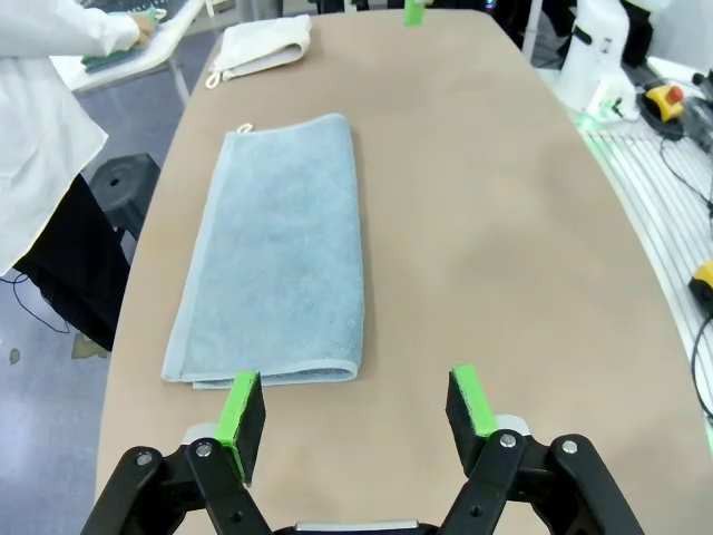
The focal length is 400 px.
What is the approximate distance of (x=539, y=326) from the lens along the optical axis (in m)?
0.352

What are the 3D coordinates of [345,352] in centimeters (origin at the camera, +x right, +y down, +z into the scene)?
(-0.8, 6.6, 33.9)

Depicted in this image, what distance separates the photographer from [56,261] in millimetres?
690

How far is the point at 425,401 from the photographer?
1.059 ft

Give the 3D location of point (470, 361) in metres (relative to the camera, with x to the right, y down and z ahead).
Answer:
(0.101, 0.076, 0.340)

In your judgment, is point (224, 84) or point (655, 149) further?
point (655, 149)

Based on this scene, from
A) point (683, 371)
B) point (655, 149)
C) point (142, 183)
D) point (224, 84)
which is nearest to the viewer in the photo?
point (683, 371)

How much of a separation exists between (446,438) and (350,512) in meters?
0.097

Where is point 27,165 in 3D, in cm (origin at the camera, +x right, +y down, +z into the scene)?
(-55.0, -18.2, 49.7)

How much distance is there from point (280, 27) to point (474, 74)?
1.242 ft

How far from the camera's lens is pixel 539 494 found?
9.1 cm

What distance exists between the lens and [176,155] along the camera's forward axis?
1.714 feet

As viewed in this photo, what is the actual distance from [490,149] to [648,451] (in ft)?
1.302

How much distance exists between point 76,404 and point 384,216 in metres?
1.453

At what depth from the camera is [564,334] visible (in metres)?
0.346

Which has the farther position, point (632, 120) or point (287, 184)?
point (632, 120)

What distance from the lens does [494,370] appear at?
0.333 metres

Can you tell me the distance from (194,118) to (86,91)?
48.1cm

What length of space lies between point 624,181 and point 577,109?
0.201 m

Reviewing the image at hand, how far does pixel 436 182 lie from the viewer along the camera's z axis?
45.7 centimetres

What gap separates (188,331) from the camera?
37.0 centimetres

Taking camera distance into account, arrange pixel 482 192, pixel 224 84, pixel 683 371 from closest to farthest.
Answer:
1. pixel 683 371
2. pixel 482 192
3. pixel 224 84

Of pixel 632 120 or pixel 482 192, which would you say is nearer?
pixel 482 192
